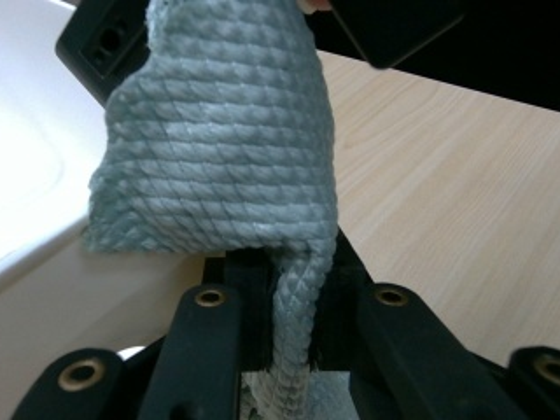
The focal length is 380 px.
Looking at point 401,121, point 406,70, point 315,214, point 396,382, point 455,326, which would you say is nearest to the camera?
point 396,382

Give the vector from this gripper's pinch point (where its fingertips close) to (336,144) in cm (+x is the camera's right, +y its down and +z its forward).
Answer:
(4.4, -5.8, 19.0)

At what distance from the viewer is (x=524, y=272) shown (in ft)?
0.713

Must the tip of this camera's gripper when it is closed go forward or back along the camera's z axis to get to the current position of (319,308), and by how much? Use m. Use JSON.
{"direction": "back", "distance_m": 0.031}

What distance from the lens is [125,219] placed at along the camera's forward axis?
0.080 metres

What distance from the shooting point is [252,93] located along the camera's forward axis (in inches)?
2.73

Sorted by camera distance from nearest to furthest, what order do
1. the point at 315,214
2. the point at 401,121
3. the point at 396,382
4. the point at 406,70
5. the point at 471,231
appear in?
the point at 396,382 → the point at 315,214 → the point at 471,231 → the point at 401,121 → the point at 406,70

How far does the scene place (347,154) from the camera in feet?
0.964

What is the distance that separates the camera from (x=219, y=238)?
8.0 cm

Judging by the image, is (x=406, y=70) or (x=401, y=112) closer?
(x=401, y=112)

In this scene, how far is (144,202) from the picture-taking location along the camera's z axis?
3.02 inches

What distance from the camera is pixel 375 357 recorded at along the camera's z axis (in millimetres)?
63

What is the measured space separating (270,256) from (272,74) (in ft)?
0.124

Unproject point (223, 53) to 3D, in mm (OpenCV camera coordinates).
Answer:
(-10, -28, 66)

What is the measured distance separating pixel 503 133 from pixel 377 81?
11.8 cm

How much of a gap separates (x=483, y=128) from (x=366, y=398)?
291 mm

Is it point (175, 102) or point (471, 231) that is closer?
point (175, 102)

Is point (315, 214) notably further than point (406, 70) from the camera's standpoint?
No

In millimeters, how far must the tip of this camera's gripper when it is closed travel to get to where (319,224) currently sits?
35

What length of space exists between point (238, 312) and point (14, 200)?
280 mm

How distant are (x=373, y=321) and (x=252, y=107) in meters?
0.043

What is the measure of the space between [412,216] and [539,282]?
7.3 cm

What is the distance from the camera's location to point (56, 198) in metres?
0.276

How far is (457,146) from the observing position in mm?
294

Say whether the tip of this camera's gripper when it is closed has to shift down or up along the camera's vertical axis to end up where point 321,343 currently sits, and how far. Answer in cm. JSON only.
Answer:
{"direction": "down", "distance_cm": 2.2}

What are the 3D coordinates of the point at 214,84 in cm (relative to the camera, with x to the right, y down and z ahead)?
(-1.2, -2.3, 6.8)

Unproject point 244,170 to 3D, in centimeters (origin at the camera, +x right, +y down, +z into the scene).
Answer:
(-0.7, -0.8, 7.4)
